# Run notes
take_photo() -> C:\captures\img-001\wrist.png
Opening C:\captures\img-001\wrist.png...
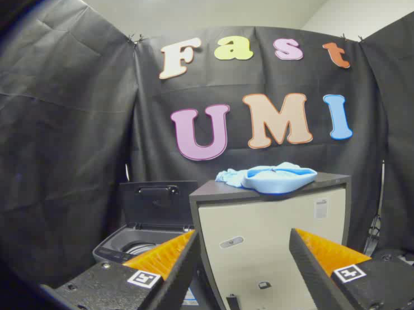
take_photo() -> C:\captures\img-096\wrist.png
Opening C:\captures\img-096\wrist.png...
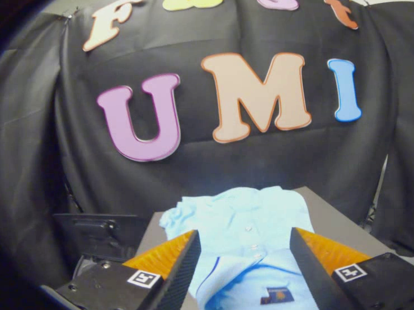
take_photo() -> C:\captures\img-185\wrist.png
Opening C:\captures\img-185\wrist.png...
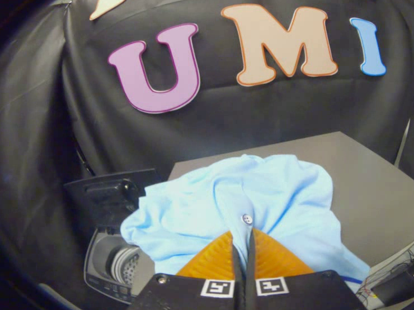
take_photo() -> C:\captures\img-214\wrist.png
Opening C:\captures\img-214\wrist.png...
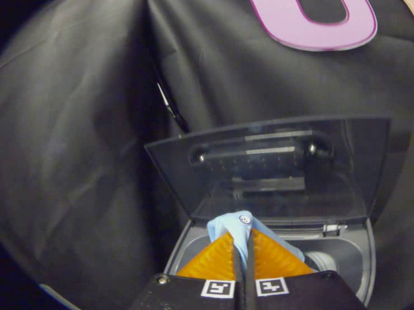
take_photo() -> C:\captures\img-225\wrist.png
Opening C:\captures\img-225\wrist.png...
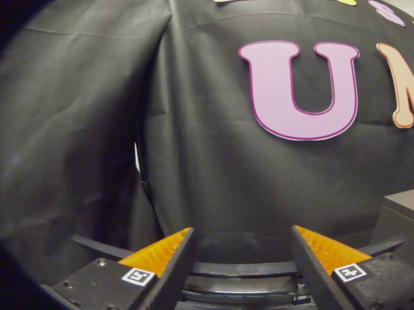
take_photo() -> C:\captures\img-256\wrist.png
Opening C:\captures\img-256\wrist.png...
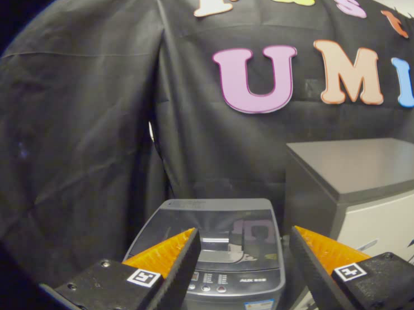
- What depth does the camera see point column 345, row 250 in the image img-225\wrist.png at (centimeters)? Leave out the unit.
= 7.3
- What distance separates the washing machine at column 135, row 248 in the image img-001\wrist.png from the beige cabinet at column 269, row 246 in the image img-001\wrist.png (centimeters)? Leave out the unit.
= 55.6
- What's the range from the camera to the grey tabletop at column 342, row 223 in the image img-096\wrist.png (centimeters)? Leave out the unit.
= 21.3
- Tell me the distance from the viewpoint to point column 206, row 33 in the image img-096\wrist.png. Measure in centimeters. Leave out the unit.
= 46.0
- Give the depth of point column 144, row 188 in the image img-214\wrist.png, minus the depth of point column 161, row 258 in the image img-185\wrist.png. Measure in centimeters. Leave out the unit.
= 23.1
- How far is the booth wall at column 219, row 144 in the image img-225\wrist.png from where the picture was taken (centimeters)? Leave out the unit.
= 39.6
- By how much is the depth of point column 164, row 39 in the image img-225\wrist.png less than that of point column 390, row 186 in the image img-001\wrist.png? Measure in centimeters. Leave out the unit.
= 34.7
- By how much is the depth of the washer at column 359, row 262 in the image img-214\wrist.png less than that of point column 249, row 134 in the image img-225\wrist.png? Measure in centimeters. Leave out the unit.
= 23.6
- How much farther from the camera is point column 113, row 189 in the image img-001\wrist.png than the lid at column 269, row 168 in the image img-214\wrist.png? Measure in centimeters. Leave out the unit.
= 52.7
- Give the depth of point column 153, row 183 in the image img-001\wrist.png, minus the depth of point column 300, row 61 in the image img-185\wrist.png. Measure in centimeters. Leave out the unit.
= 28.7
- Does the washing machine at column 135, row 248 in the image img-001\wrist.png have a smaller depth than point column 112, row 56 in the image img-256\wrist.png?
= No
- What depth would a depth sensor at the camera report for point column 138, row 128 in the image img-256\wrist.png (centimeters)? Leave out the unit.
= 51.1
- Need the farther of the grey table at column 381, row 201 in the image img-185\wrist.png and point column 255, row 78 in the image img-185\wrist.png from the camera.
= point column 255, row 78 in the image img-185\wrist.png
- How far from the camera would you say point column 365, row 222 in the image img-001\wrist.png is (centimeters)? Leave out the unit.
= 77.2
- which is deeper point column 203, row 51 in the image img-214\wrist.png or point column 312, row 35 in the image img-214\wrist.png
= point column 203, row 51 in the image img-214\wrist.png
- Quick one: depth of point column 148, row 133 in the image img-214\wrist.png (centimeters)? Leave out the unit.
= 39.1
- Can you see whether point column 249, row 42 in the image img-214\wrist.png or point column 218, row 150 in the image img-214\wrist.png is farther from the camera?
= point column 249, row 42 in the image img-214\wrist.png
